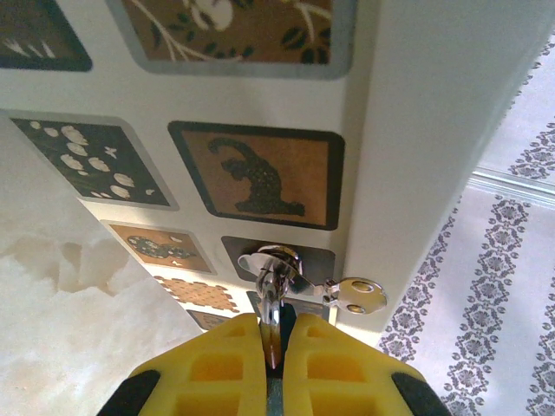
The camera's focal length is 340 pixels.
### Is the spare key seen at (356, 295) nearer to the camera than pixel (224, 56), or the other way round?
pixel (224, 56)

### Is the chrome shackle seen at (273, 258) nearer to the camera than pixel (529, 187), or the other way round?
the chrome shackle seen at (273, 258)

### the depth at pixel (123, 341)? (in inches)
7.4 inches

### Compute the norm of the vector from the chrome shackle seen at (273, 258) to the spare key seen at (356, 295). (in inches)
0.9 inches

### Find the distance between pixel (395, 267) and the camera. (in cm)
7.2 centimeters

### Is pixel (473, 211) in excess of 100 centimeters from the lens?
no

